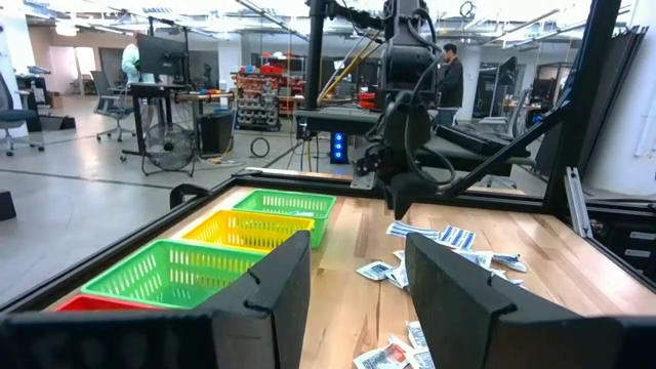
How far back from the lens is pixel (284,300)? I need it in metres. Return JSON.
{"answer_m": 0.07}
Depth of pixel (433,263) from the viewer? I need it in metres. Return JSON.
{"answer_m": 0.08}
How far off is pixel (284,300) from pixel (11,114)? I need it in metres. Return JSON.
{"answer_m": 5.34}
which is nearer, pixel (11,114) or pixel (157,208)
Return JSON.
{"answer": "pixel (157,208)"}
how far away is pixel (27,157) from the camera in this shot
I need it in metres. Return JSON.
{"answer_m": 3.96}
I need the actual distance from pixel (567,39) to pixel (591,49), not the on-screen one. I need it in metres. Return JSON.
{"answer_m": 4.44}
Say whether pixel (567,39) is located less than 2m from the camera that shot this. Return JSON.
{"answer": false}
